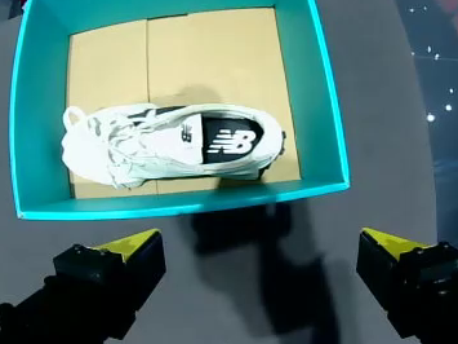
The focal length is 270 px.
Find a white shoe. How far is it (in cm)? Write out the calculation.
Pixel: (170, 141)
Edge pixels: (171, 108), (176, 179)
Apparent size = √((176 - 171)² + (179 - 108)²) = 71 px
Actual size ≈ 7.7 cm
Depth = focal length × actual size / apparent size = 270 × 7.7 / 71 = 29.3 cm
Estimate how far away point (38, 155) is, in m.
0.262
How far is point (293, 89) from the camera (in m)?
0.389
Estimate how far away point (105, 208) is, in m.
0.238
